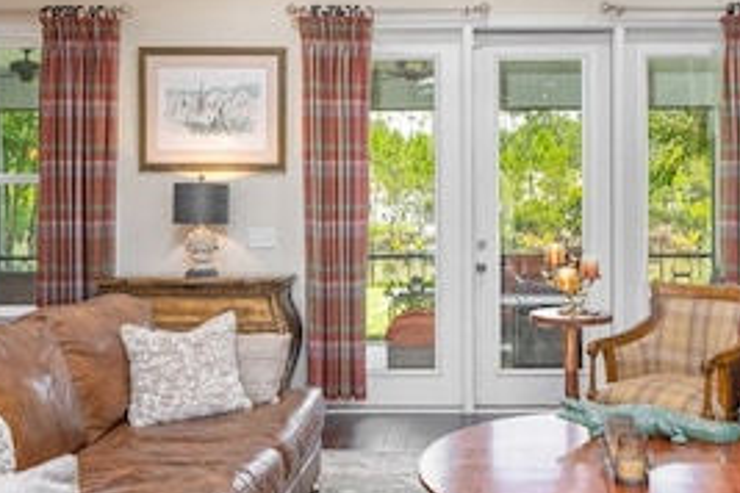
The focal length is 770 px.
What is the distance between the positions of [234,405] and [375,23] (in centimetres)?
246

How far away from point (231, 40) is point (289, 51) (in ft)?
1.15

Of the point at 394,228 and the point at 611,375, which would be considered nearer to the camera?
the point at 611,375

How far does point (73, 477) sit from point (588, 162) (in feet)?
11.7

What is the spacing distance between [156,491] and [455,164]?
281 cm

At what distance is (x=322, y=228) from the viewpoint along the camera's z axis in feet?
14.6

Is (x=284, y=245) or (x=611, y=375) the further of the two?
(x=284, y=245)

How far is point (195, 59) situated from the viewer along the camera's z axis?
4587 mm

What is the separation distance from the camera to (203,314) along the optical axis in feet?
13.9

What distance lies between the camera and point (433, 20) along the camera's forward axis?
4429 mm

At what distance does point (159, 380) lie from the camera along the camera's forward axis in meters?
2.98

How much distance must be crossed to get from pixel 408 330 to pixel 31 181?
243cm

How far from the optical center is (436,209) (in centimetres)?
458

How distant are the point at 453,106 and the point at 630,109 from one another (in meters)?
1.05

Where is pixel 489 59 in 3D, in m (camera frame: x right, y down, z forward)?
(0.72, -1.12, 4.47)

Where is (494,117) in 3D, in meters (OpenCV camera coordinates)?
(0.76, -0.77, 4.49)

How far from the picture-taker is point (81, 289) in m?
4.59

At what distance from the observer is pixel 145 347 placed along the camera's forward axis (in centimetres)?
303

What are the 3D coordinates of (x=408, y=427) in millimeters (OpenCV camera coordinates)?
(234, 996, 4278)

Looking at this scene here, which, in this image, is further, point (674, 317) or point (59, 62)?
point (59, 62)

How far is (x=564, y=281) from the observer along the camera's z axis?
380 cm
